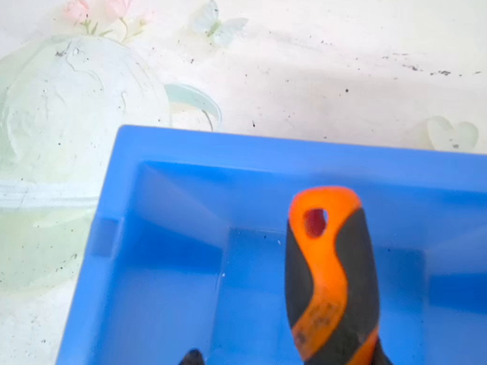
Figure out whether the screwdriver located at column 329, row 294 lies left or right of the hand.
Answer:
right
